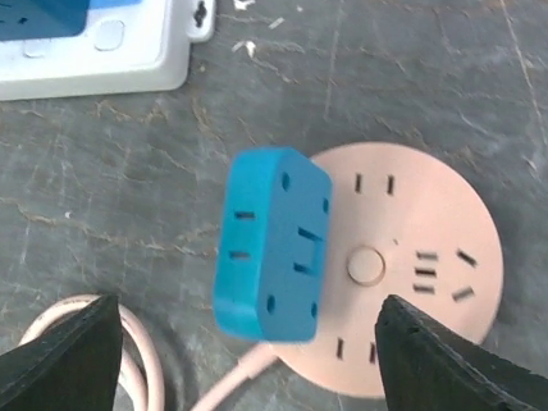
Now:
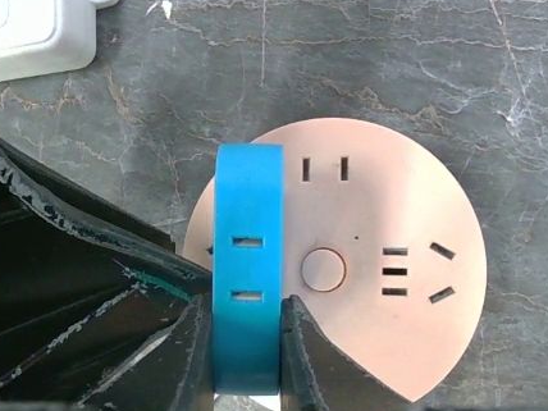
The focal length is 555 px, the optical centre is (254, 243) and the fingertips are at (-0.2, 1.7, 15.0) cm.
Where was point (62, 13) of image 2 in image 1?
[167, 42]
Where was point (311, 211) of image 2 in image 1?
[360, 217]
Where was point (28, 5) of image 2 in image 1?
[139, 34]
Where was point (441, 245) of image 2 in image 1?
[466, 254]
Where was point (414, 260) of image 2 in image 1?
[442, 264]
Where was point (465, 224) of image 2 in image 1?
[488, 242]
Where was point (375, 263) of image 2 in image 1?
[410, 263]
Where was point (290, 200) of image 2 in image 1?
[340, 206]
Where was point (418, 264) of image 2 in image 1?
[445, 268]
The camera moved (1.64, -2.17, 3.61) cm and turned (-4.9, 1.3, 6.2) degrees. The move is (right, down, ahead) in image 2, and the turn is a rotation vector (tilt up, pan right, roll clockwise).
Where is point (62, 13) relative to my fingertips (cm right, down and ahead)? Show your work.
Match in image 1: (167, 42)
Lens distortion: small
Without the rotation = (167, 42) rotated by (4.9, -1.3, -6.2) degrees = (126, -3)
Parallax in x = 126 - 62 = 64 px
Pixels from centre = 126 - 254 = -128 px
Depth = (focal length * move right - pixels from centre * move ahead) / parallax = (555 * 1.64 - (-128) * 3.61) / 64 = (910.2 - (-462.08)) / 64 = 1372.28 / 64 = 21.4 cm
Right of the camera: about -7.5 cm
Down from the camera: about -9.0 cm
From the fingertips = (right, down, depth) - fingertips = (-7.5, -9.0, 21.4) - (-0.2, 1.7, 15.0) = (-7.3, -10.7, 6.4) cm
Between the fingers? no
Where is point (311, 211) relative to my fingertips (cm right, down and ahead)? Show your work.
Match in image 1: (360, 217)
Lens distortion: small
Without the rotation = (360, 217) rotated by (4.9, -1.3, -6.2) degrees = (342, 159)
Parallax in y = 159 - 211 = -52 px
Pixels from centre = 159 - 243 = -84 px
Depth = (focal length * move down - pixels from centre * move ahead) / parallax = (555 * (-2.17) - (-84) * 3.61) / (-52) = (-1204.35 - (-303.24)) / (-52) = -901.11 / (-52) = 17.3 cm
Right of the camera = (x - centre x) * depth / focal length = (311 - 254) * 17.3 / 555 = 1.8 cm
Down from the camera = (y - centre y) * depth / focal length = (211 - 243) * 17.3 / 555 = -1.0 cm
From the fingertips = (right, down, depth) - fingertips = (1.8, -1.0, 17.3) - (-0.2, 1.7, 15.0) = (2.0, -2.7, 2.3) cm
Between the fingers? no
